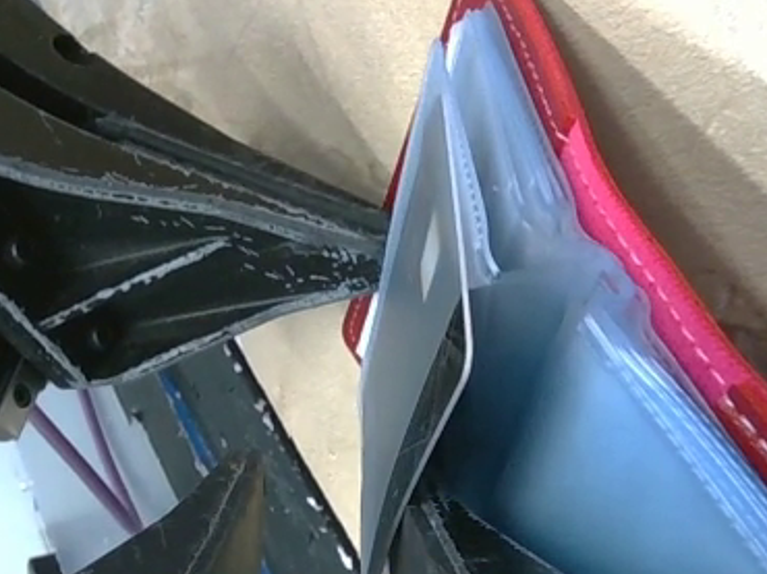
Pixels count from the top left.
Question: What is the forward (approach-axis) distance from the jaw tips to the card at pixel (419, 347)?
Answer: 0.3 in.

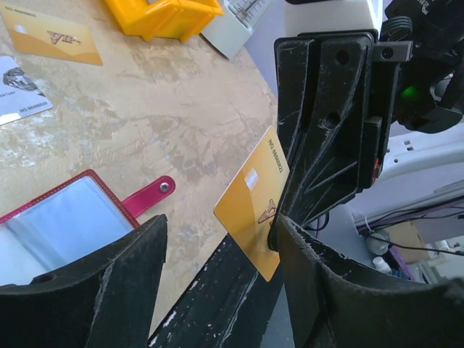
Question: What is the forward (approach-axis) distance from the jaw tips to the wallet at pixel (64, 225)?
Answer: 1.4 in.

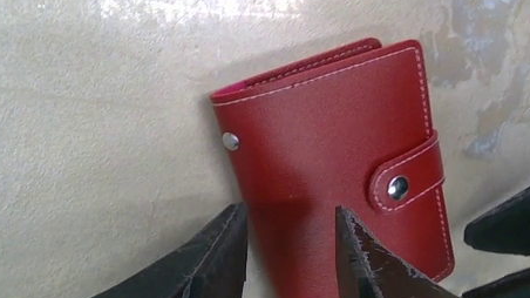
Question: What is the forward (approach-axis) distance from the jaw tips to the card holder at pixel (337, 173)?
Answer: 0.7 in.

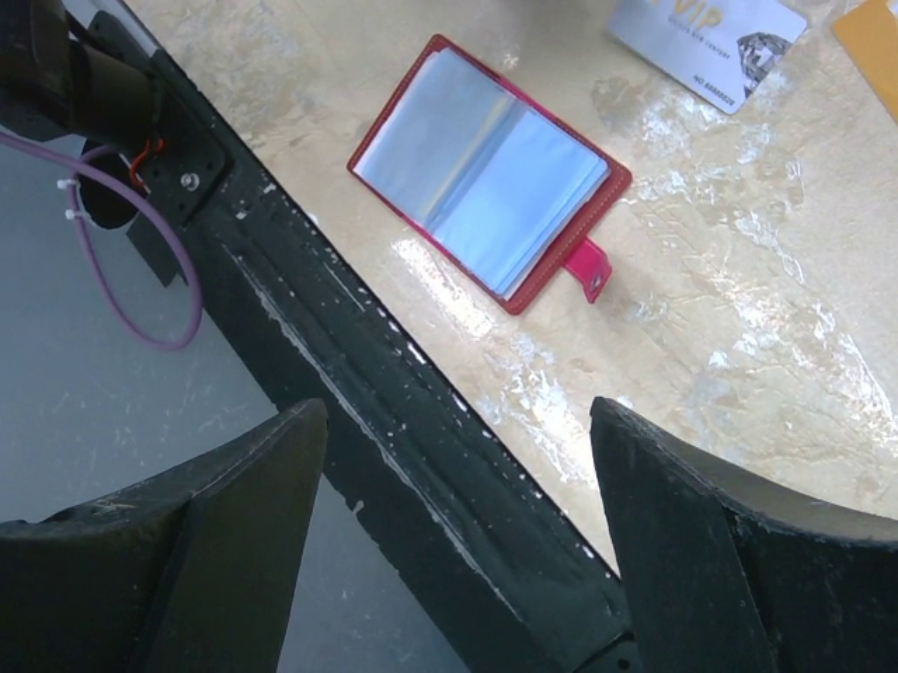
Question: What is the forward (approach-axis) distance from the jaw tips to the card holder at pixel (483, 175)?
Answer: 8.1 in.

